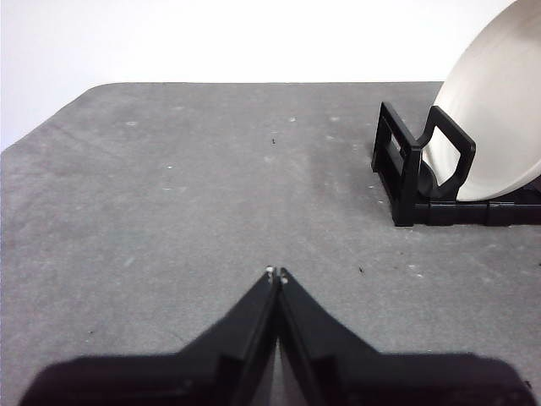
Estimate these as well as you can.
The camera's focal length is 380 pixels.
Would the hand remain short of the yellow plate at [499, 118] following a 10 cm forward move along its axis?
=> Yes
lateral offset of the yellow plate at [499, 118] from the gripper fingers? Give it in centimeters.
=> Right by 21.4 cm
